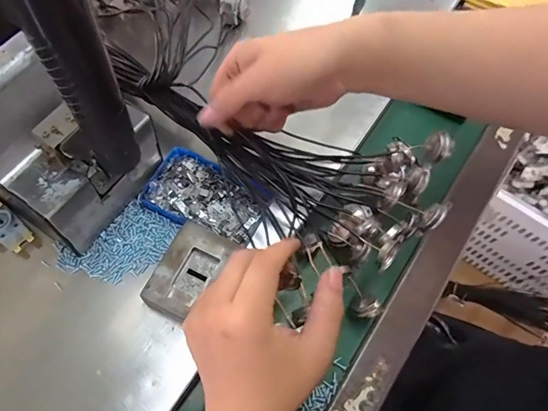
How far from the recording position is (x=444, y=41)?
0.315m

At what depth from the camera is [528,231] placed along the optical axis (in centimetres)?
103.5

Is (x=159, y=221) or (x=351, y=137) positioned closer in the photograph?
(x=159, y=221)

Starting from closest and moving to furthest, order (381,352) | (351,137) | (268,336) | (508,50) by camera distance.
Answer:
(268,336) → (508,50) → (381,352) → (351,137)

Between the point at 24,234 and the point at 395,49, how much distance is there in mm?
349

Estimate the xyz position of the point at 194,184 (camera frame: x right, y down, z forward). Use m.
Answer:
(-0.080, -0.020, 0.375)

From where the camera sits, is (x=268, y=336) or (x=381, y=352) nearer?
(x=268, y=336)

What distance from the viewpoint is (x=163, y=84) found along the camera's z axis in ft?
1.244

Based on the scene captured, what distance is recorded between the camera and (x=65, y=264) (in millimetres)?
333

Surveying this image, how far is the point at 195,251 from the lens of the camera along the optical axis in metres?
0.331

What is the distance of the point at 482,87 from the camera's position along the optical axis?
1.077 feet

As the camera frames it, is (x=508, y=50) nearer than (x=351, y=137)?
Yes

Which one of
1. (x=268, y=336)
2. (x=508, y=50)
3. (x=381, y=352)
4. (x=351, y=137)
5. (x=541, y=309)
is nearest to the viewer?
(x=268, y=336)

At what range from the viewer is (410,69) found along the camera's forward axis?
32.3cm

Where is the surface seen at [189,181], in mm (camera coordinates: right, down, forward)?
(-85, -22, 376)

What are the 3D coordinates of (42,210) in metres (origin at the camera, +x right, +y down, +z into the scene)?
(-0.176, 0.003, 0.273)

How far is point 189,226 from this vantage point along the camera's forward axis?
337mm

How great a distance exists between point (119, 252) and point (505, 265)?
1.139 m

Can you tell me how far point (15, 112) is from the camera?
27.2 cm

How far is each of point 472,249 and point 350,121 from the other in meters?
0.800

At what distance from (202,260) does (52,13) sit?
0.208 metres

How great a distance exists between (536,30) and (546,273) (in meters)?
0.988

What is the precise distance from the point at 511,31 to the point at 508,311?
92.8cm
